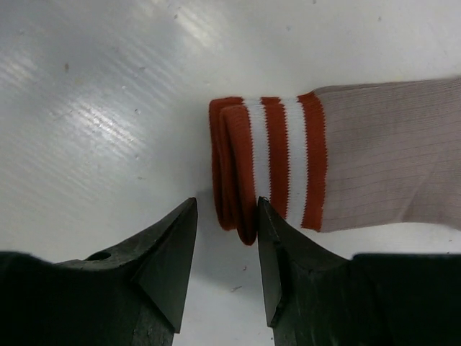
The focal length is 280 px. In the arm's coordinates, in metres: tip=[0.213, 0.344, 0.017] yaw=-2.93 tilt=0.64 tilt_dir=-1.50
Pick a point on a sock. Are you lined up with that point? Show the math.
Sock: pixel (349, 156)
Going straight down, the gripper lands at: (226, 206)
Offset right in the picture ~ 0.070 m
Offset up in the picture ~ 0.024 m
Picture right, in the arm's axes = (cos(yaw), sin(yaw)) = (cos(-2.93), sin(-2.93)) = (-0.978, -0.210)
Picture up, in the arm's axes = (-sin(yaw), cos(yaw)) = (0.210, -0.978)
Move = offset right * picture right + offset up * picture up = 0.070 * (-0.978, -0.210) + 0.024 * (0.210, -0.978) = (-0.063, -0.038) m
Goal = tip + move = (0.213, 0.344) + (-0.063, -0.038) = (0.150, 0.306) m
Length of the move = sqrt((-0.063)**2 + (-0.038)**2) = 0.074 m
Lined up (within 0.02 m)? 0.074 >= 0.02, so no
